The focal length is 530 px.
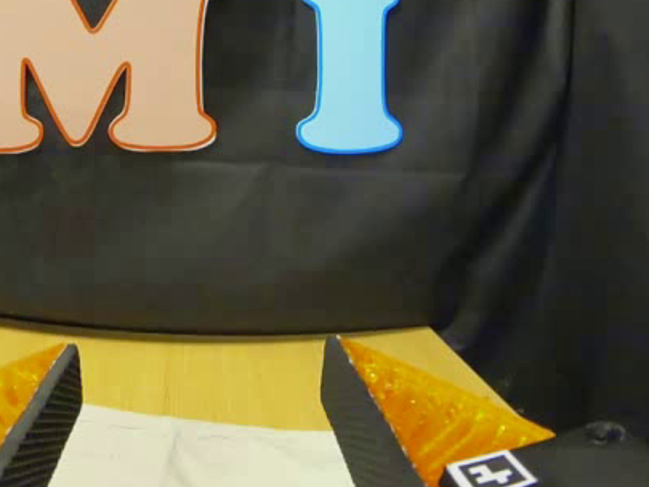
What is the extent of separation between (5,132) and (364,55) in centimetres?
52.7

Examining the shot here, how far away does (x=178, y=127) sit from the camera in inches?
25.55

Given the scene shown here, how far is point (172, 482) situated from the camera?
47.7 centimetres

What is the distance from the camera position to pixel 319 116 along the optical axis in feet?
2.351

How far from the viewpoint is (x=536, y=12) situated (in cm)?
82.3

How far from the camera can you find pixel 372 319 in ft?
2.881

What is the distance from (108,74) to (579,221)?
85.5 centimetres

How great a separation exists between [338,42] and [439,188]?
0.304m

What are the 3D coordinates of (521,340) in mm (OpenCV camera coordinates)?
(411, 241, 1002)

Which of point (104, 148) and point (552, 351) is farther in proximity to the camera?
point (552, 351)

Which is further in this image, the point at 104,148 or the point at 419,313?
the point at 419,313

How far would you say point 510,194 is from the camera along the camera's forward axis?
2.938 ft

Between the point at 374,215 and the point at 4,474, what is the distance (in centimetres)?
72.7

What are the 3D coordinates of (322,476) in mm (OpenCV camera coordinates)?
(15, 297, 526)

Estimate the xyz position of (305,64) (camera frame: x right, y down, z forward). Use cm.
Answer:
(-2.1, -28.6, 69.5)

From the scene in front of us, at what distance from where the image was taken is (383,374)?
146mm

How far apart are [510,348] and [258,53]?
0.815 meters

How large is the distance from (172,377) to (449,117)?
0.600 m

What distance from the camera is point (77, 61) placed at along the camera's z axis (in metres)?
0.566

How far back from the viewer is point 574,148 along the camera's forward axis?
0.898 m
